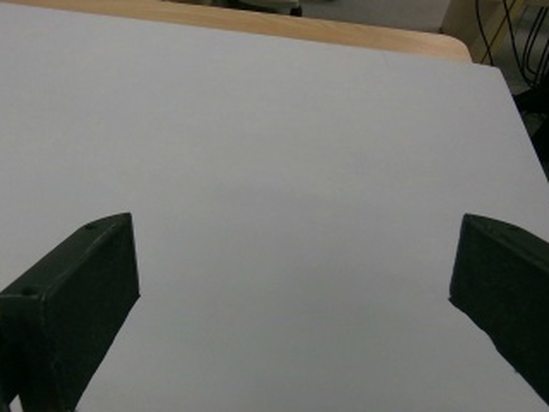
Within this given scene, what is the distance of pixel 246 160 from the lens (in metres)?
0.233

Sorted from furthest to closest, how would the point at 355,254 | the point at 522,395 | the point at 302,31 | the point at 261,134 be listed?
the point at 302,31
the point at 261,134
the point at 355,254
the point at 522,395

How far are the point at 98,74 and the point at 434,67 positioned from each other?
27.7 cm

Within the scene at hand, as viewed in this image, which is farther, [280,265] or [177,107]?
[177,107]

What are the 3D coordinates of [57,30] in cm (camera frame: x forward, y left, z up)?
(33.5, 20.0, 16.2)

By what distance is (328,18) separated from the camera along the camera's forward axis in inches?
67.38

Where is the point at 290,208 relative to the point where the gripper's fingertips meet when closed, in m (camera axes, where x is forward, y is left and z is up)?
(0.097, -0.004, 0.005)

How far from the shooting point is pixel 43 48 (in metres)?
0.311

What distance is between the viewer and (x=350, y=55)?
32.6 centimetres

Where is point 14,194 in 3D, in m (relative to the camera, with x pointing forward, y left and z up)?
(0.205, 0.147, 0.006)

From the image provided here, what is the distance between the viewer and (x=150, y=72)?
0.293 metres

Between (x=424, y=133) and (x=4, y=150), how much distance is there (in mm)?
276

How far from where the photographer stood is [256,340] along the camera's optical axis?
0.160 metres

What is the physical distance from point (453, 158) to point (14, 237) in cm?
26.0

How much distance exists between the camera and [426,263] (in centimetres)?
19.1

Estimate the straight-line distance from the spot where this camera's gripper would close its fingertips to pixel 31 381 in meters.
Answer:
0.073

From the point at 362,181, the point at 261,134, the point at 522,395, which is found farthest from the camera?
the point at 261,134

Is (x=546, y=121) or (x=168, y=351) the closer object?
(x=168, y=351)

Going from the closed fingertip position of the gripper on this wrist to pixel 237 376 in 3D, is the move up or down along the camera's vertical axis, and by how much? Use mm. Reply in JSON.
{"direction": "down", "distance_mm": 63}

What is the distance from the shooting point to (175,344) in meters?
0.157

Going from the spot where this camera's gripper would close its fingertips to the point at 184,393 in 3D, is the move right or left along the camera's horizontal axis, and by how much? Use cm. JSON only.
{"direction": "left", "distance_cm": 4.0}

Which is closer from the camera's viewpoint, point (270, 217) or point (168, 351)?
point (168, 351)

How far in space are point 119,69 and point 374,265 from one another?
24.8cm

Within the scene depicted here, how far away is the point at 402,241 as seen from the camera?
0.654 feet

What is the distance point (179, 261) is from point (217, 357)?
0.168 feet

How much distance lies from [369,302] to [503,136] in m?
0.172

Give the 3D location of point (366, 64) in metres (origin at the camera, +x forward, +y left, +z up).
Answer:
(0.318, -0.078, 0.120)
